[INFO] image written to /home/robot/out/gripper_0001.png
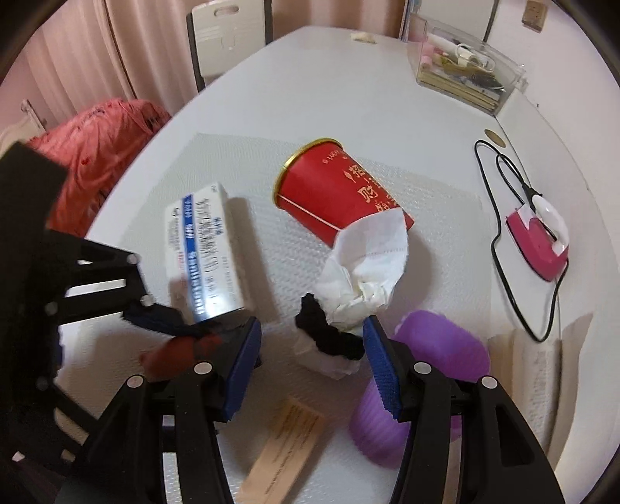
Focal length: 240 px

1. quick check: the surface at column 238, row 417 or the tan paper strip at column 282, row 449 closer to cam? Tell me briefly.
The tan paper strip at column 282, row 449, I think.
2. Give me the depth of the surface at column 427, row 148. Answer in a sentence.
I'd say 24.1 centimeters.
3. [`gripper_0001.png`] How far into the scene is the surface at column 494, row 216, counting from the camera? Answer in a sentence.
Its depth is about 20.3 centimeters.
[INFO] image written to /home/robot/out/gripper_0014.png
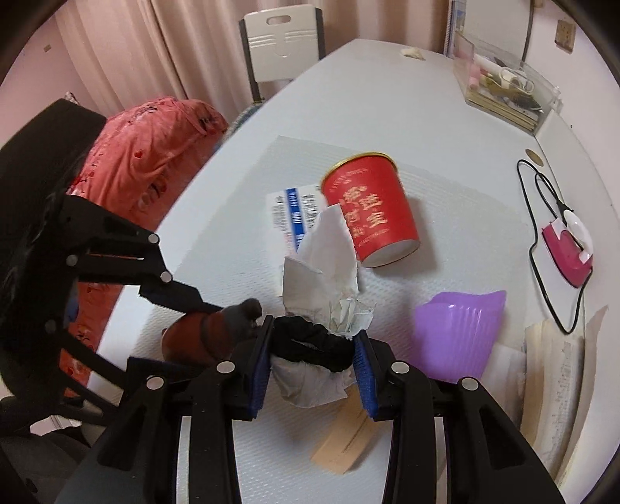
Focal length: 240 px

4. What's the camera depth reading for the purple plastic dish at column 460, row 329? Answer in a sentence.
Its depth is about 11.7 centimeters.
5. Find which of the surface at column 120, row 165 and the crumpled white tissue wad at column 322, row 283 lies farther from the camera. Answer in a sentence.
The surface at column 120, row 165 lies farther out.
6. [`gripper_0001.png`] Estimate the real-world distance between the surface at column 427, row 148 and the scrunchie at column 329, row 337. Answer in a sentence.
That's roughly 25.2 centimeters.
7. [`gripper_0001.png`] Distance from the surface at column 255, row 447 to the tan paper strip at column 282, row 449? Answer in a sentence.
It comes to 2.7 centimeters.
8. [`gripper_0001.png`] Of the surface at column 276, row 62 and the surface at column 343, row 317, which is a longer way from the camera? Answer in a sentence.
The surface at column 276, row 62 is further.
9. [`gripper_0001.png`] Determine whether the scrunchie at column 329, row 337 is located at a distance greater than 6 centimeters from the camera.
Yep.
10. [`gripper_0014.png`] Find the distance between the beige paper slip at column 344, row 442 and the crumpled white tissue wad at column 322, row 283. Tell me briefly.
Around 11.5 centimeters.
